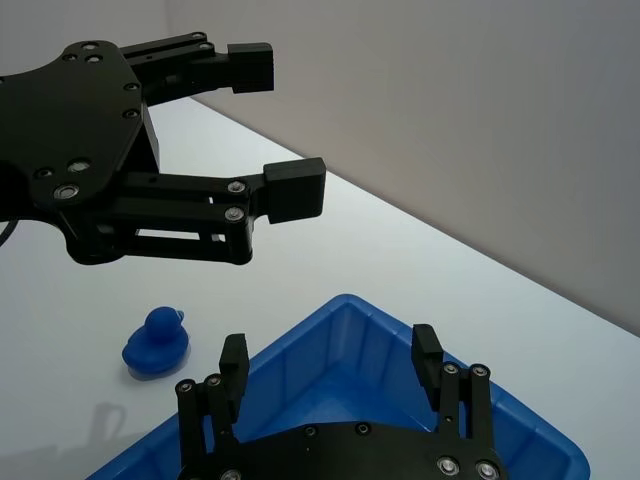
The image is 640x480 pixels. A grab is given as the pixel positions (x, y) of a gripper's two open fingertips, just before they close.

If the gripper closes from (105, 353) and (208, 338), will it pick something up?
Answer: Yes

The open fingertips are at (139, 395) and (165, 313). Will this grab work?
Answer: Yes

